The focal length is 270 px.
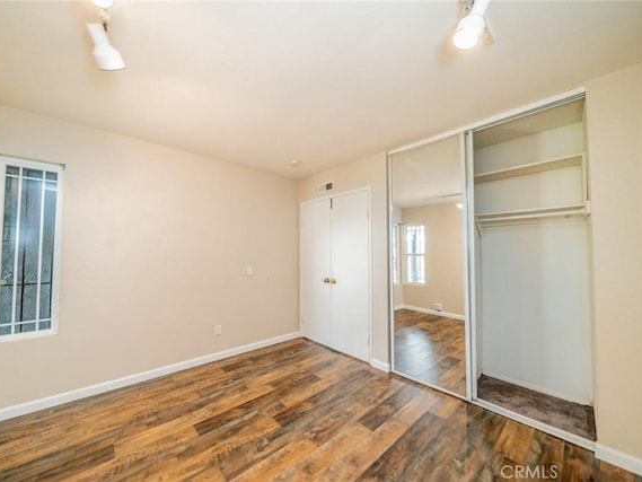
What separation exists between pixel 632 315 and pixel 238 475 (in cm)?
269

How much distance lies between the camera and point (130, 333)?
106 inches

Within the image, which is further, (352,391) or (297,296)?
(297,296)

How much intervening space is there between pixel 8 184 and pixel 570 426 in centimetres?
501

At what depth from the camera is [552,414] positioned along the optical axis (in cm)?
230

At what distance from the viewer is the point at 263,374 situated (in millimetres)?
2976

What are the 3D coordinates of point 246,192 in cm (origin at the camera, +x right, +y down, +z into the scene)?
(-106, -68, 371)

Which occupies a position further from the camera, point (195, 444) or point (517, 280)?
point (517, 280)

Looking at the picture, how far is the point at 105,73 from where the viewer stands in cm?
177

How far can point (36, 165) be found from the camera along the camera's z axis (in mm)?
2301

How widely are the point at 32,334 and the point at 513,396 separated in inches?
173

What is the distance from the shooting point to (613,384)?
6.05ft

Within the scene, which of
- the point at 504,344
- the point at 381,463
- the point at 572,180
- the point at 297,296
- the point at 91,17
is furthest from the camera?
the point at 297,296

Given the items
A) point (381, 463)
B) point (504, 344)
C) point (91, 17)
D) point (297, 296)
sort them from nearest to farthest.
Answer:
point (91, 17) < point (381, 463) < point (504, 344) < point (297, 296)

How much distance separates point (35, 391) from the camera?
7.24 ft

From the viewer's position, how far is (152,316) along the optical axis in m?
2.85

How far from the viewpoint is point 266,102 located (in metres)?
2.13

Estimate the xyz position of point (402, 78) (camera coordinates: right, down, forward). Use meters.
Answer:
(0.56, -1.13, 1.89)

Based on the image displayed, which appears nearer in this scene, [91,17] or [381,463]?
[91,17]

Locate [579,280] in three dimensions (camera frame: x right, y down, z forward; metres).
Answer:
(2.28, 0.35, 2.46)

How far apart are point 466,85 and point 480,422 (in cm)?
262

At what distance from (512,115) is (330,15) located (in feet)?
6.14

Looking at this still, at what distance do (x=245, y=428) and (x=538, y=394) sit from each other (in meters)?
2.72
